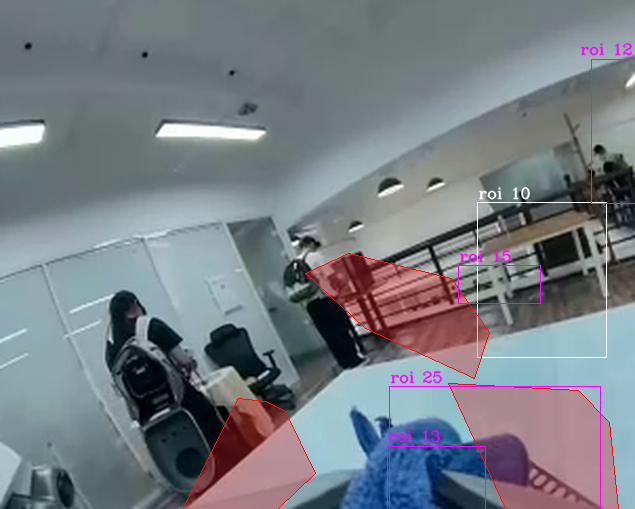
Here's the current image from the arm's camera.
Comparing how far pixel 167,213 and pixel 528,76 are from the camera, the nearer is pixel 528,76.
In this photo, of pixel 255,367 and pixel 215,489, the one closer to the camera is pixel 215,489.
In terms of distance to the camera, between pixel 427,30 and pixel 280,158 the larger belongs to pixel 280,158.
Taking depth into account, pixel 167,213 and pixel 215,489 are 12 ft apart.
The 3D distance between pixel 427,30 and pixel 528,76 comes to 4 ft.
